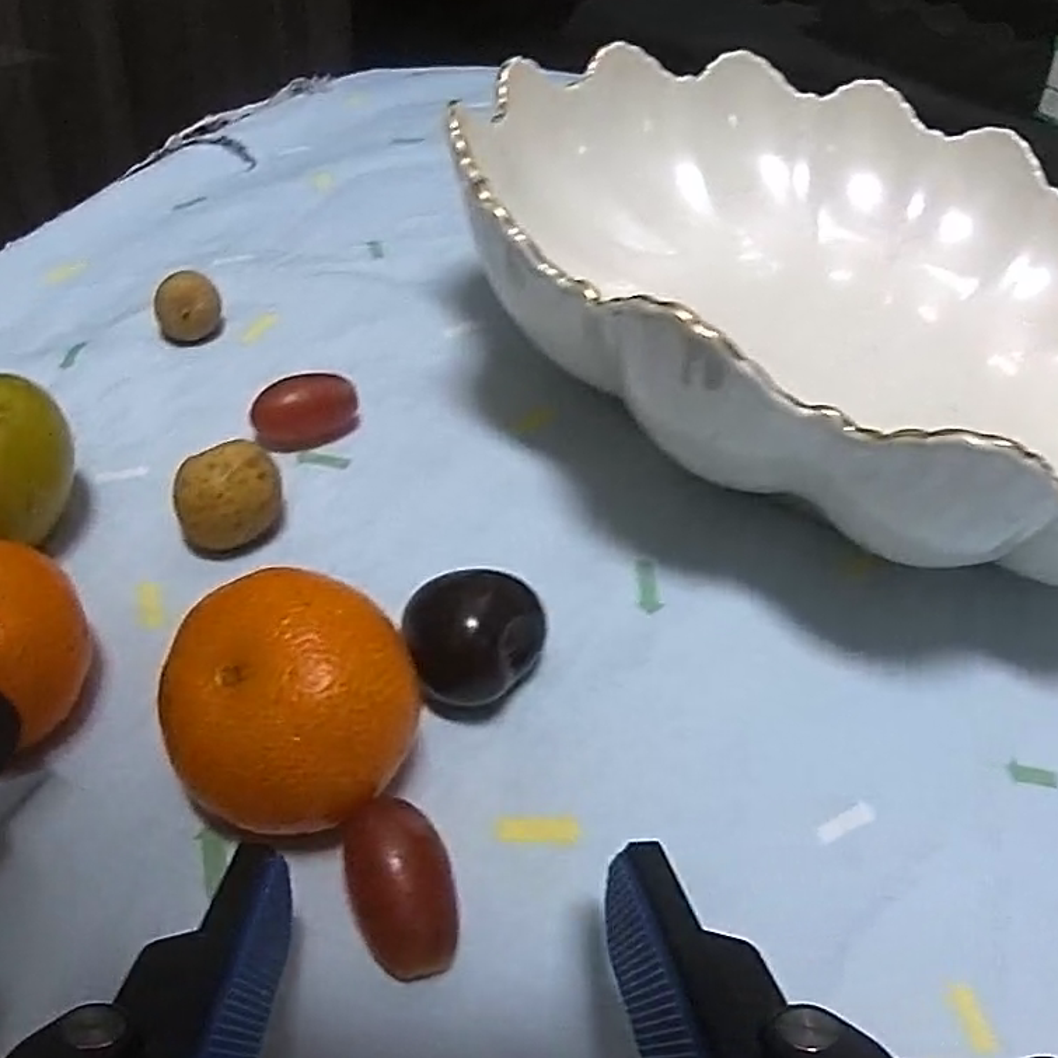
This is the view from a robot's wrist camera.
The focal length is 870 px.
- Any idea which is longer in real life, the orange located at (290,685) or the small oblong red fruit located at (391,851)?
- The orange
- left or right: which way must the orange located at (290,685) shift to be centred horizontally in the frame?
- Right
- Horizontally, relative to the white scalloped bowl located at (842,307), is the orange located at (290,685) left or right in the picture?
- Left
- In the wrist camera image, does the small oblong red fruit located at (391,851) need to be moved right or left to be at the white scalloped bowl located at (842,307)?
- Right
- camera-relative depth of the white scalloped bowl located at (842,307) versus the orange located at (290,685): closer or farther?
- Farther
- The white scalloped bowl located at (842,307) is fixed. To meet it, should the small oblong red fruit located at (391,851) go farther from the camera or closer to the camera? Reply with one of those two words.
- Farther
